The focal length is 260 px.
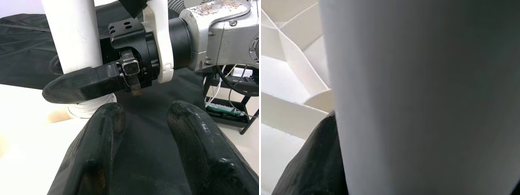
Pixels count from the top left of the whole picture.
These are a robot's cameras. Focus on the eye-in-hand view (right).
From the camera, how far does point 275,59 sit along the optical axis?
0.688ft

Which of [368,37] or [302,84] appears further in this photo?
[302,84]

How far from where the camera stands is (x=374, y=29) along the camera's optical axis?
4.2 cm

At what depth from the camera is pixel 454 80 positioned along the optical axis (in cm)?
4.3

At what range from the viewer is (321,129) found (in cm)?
6.6

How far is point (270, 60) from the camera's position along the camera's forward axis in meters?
0.208

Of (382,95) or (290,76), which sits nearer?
(382,95)

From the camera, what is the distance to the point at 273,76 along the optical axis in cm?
19.4

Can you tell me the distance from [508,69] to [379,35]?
22 mm

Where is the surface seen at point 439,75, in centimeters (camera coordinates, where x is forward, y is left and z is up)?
(4.3, -0.8, 0.4)

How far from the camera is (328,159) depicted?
0.196 ft

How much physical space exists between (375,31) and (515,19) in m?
0.022

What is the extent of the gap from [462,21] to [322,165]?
4.2cm

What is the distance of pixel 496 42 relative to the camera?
0.040 meters

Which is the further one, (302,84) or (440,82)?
(302,84)

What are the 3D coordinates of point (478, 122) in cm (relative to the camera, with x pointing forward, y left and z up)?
(4.8, -1.6, -0.5)
